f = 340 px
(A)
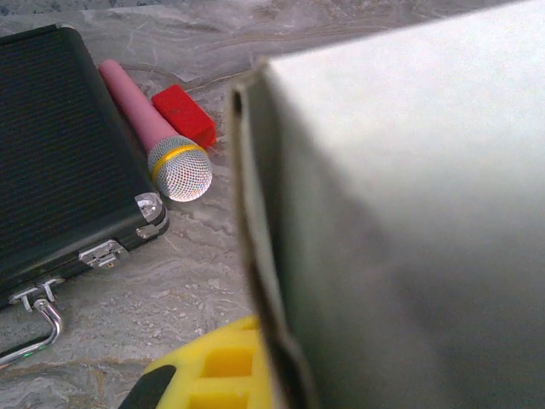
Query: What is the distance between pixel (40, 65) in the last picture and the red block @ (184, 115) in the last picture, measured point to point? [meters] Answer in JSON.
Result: {"value_m": 0.117}
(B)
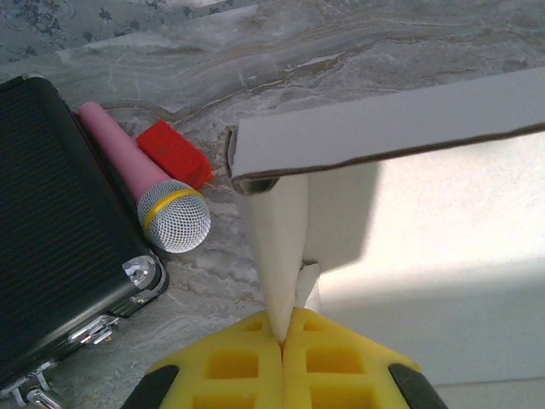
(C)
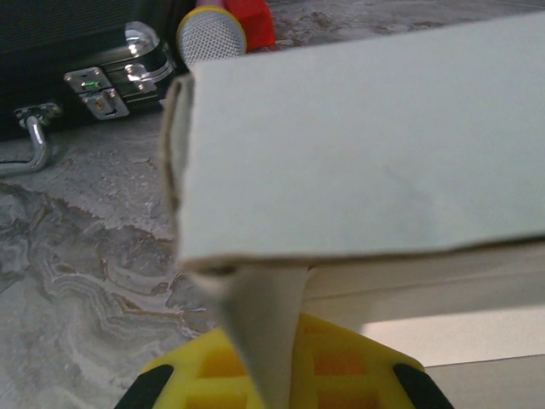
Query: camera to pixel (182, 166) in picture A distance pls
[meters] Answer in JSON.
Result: {"value_m": 0.266}
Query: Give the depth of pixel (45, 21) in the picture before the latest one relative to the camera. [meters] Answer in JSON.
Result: {"value_m": 0.347}
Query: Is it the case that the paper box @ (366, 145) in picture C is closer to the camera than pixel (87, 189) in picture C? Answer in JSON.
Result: {"value": true}
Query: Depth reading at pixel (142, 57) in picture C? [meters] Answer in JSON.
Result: {"value_m": 0.215}
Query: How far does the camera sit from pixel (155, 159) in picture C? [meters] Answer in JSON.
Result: {"value_m": 0.235}
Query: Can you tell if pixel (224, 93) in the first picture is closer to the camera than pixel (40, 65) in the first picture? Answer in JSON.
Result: {"value": false}
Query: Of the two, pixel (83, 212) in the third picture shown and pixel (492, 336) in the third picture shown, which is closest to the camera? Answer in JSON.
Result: {"value": "pixel (492, 336) in the third picture shown"}
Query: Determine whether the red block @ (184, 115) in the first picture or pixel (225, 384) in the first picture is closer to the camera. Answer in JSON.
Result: {"value": "pixel (225, 384) in the first picture"}
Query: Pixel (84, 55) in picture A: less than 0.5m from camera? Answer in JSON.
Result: {"value": true}
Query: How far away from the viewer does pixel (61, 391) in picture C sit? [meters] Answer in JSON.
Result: {"value_m": 0.158}
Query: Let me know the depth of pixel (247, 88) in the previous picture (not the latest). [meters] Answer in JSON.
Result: {"value_m": 0.344}
